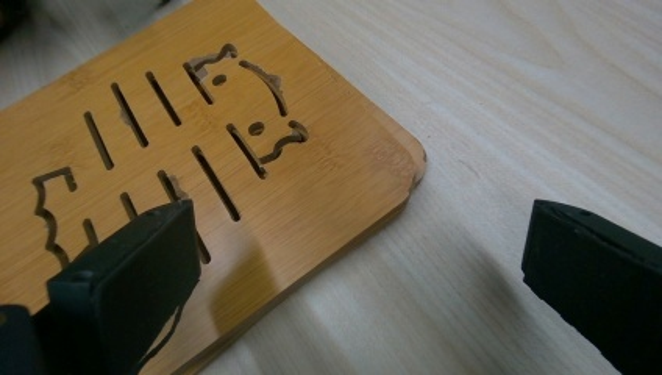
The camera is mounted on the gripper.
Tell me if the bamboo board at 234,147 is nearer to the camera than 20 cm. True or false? true
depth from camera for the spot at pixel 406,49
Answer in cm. 14.8 cm
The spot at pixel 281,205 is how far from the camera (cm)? 11.4 cm
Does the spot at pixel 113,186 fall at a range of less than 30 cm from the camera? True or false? true
